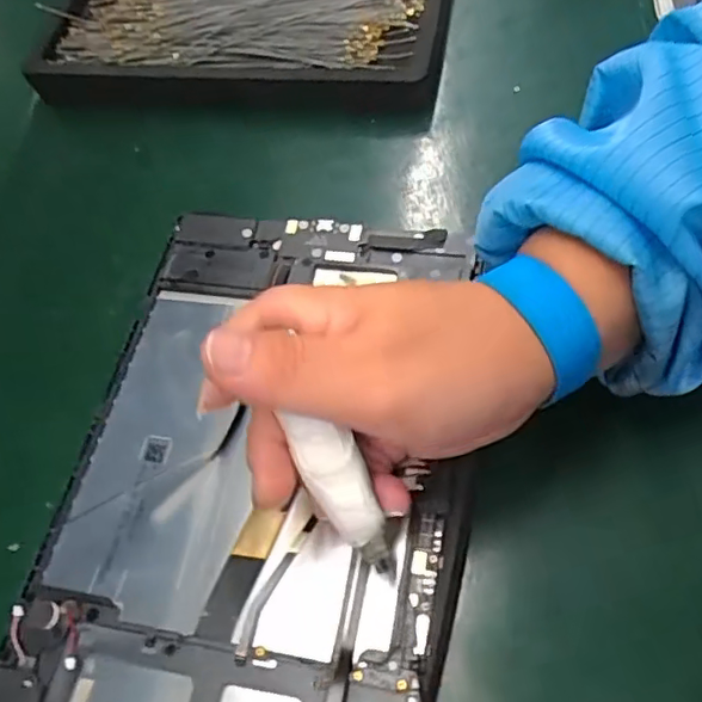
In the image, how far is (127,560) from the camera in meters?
0.260

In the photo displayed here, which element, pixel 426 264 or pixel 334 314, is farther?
pixel 426 264

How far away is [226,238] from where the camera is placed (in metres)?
0.321

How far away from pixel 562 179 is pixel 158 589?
20.3 cm

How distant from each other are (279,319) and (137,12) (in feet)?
1.050

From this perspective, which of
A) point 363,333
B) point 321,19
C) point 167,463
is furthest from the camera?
point 321,19

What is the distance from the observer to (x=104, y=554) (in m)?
0.262

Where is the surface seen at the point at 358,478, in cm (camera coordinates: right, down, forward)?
(0.3, 4.0, 21.4)

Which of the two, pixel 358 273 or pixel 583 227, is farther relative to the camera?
pixel 358 273

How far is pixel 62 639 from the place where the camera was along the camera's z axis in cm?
24.7

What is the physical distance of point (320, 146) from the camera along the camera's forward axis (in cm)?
37.7

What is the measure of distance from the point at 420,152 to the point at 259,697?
26.9 cm

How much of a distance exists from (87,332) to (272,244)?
10.7 cm

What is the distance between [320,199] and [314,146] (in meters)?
0.030

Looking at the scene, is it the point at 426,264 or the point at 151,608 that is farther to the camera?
the point at 426,264

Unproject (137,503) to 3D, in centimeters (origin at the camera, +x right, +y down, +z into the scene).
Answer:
(-8.2, 5.9, 27.0)

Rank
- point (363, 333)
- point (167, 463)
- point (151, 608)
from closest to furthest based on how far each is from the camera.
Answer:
point (363, 333), point (151, 608), point (167, 463)

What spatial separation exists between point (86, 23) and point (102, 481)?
1.028 ft

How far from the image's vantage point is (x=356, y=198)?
0.371 m

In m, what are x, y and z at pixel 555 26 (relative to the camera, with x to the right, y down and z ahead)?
(0.124, -0.196, 0.398)

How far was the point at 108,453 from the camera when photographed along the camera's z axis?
0.283m

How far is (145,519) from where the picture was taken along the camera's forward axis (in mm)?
267

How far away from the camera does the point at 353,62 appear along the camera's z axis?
384 millimetres
